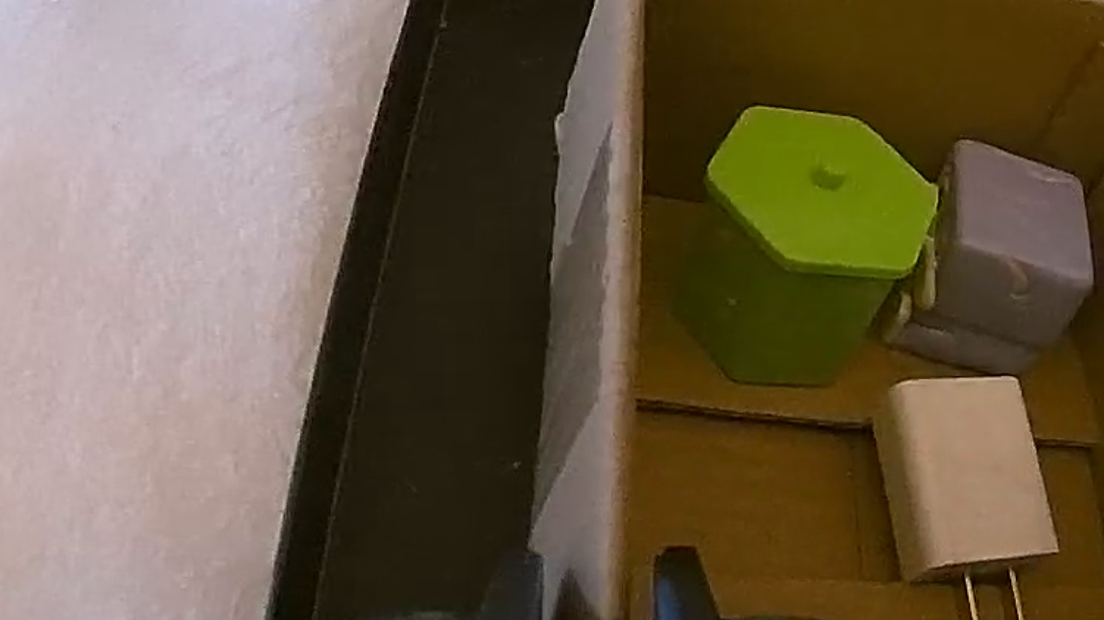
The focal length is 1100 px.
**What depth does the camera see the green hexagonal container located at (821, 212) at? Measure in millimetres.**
Close to 248 mm.

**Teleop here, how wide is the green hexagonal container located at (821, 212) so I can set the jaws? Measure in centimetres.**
Somewhere near 5 cm.

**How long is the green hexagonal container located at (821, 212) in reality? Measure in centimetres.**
I'd guess 7 cm.

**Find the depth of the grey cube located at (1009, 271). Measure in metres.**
Looks like 0.26 m.

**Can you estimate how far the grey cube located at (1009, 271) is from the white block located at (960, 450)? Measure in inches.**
Looks like 2 in.

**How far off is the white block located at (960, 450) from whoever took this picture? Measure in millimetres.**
Estimated at 251 mm.

